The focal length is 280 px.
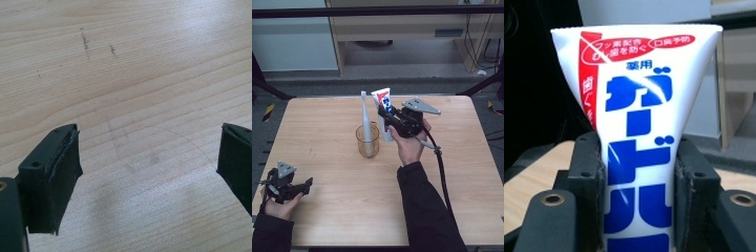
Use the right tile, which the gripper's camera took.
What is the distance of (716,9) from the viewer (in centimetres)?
116.8

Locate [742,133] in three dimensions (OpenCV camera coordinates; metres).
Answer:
(0.594, 0.039, 1.553)

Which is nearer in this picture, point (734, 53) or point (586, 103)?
point (586, 103)

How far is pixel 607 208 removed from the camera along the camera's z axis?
0.277ft

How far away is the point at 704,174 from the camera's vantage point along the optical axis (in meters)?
0.076

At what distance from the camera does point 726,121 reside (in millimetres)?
1417

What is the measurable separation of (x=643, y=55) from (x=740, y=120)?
1.661m

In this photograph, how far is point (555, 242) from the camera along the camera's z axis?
5.4cm

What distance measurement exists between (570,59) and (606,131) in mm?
27

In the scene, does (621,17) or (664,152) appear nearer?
(664,152)

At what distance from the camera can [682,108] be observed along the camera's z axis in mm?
89

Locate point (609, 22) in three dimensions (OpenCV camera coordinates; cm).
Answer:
(-10.4, -52.3, 144.8)

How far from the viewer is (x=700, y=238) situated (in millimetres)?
79

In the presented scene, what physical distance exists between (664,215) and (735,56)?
4.234 ft

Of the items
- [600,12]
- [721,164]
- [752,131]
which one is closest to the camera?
[721,164]

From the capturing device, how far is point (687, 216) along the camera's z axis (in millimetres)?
77

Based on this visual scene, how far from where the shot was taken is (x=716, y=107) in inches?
54.65

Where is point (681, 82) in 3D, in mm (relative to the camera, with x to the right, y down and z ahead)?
(15, -13, 89)

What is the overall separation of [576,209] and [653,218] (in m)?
0.029

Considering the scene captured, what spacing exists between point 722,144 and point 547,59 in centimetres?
103.4

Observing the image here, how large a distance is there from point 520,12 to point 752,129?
1.357 meters

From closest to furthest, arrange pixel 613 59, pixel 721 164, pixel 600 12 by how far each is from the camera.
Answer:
pixel 613 59 < pixel 721 164 < pixel 600 12

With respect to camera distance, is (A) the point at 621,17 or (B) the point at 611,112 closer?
(B) the point at 611,112
